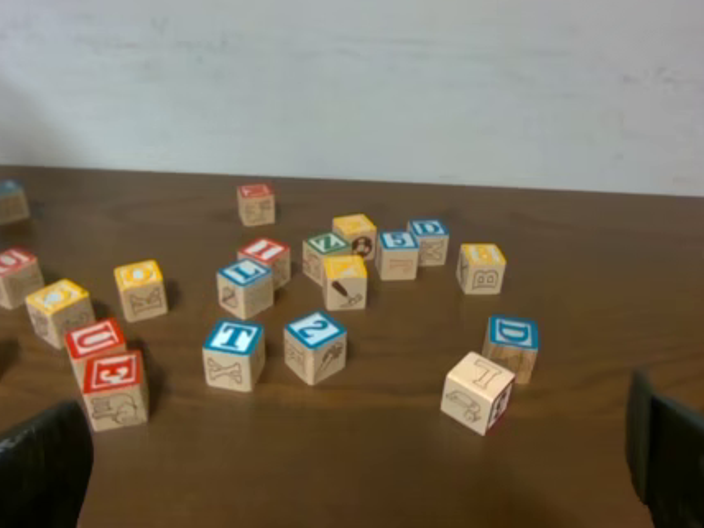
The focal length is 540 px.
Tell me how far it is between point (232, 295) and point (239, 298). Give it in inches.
0.3 inches

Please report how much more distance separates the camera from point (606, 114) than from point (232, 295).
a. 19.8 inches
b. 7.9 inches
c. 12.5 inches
b

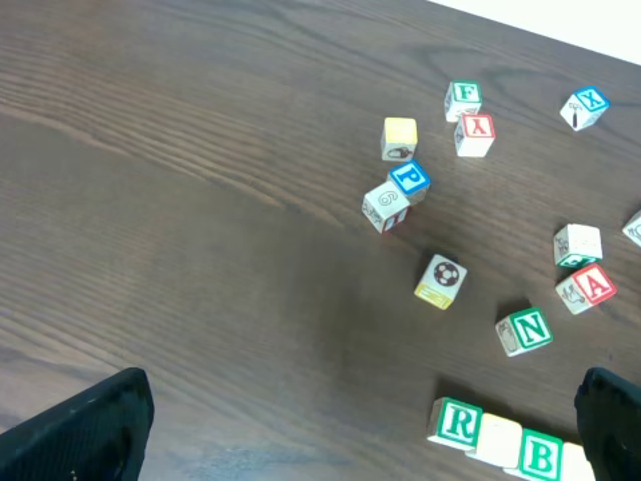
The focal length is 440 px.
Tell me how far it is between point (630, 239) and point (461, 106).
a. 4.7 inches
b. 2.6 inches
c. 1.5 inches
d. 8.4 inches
d

